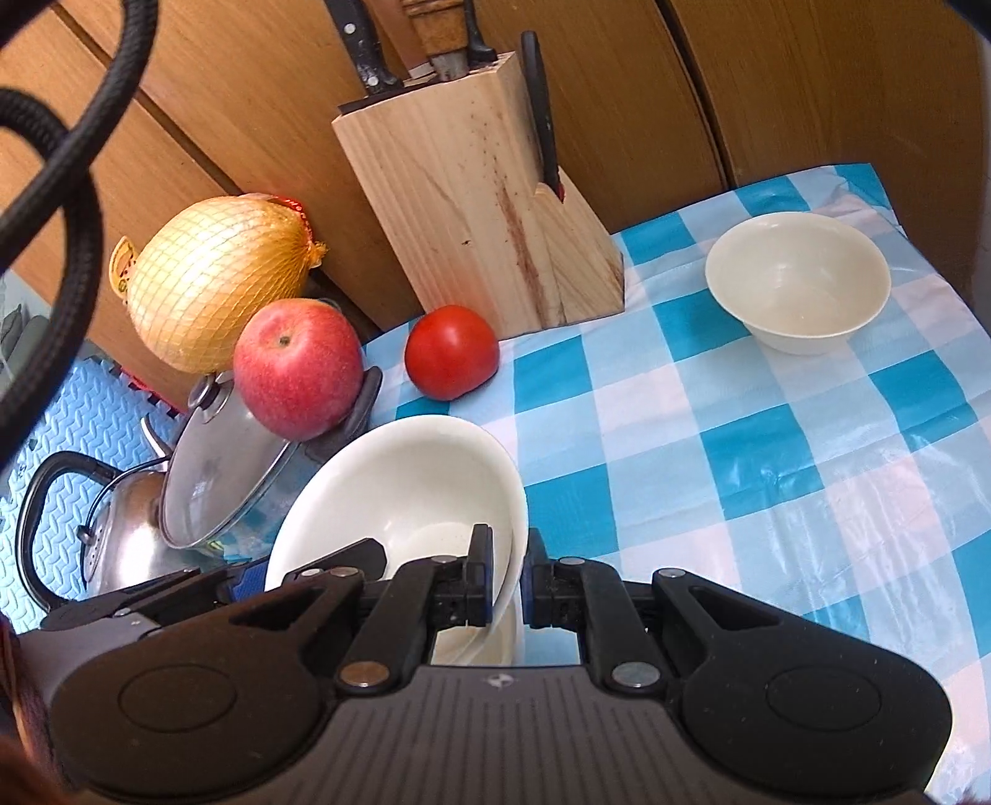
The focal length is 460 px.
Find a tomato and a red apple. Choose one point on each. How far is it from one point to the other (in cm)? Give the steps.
Tomato: at (452, 347), depth ≈ 32.5 cm
Red apple: at (297, 353), depth ≈ 24.4 cm
Offset in the image plane ≈ 8.3 cm
Depth offset = 32.5 - 24.4 = 8.1 cm
Distance = √(offset in the image plane² + depth offset²) = √(8.3² + 8.1²) = 11.6 cm
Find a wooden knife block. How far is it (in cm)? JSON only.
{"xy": [445, 160], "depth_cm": 25.0}
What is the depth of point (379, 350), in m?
0.467
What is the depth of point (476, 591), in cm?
9.5
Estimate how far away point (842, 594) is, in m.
0.160
